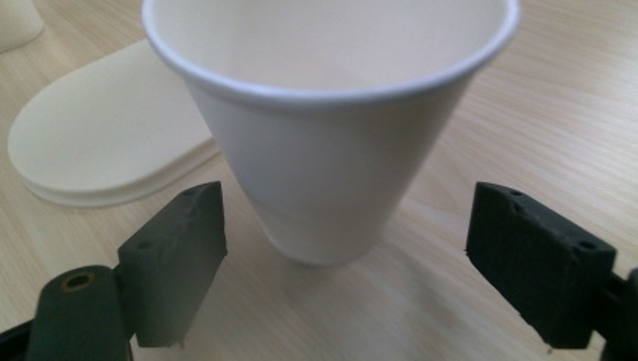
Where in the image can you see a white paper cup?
(331, 151)

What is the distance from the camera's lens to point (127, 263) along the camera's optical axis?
0.061 m

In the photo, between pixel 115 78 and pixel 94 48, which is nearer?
pixel 115 78

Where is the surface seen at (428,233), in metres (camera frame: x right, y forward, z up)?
(0.044, 0.132, -0.022)

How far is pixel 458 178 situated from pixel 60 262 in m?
0.170

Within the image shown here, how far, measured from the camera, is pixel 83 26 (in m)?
0.234

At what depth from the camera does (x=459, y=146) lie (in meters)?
0.160

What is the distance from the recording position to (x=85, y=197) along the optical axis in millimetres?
137

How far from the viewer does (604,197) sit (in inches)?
5.53

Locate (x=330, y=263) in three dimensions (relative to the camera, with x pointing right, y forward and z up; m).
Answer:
(0.004, 0.123, -0.032)

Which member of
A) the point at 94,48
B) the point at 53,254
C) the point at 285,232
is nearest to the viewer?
the point at 285,232

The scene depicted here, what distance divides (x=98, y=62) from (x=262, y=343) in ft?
0.598

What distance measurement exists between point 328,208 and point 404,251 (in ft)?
0.186

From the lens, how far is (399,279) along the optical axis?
0.122 m

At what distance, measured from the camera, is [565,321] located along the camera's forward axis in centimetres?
6.5

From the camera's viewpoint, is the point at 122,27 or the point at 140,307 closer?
the point at 140,307

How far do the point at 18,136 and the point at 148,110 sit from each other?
2.35 inches

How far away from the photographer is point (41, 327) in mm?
49
